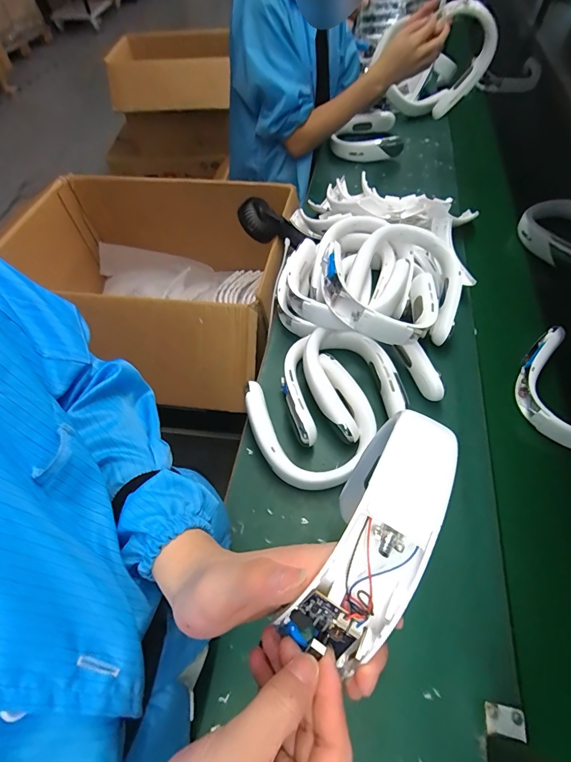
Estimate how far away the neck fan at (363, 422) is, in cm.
57.1
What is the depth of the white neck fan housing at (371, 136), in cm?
105.0
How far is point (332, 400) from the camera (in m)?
0.583
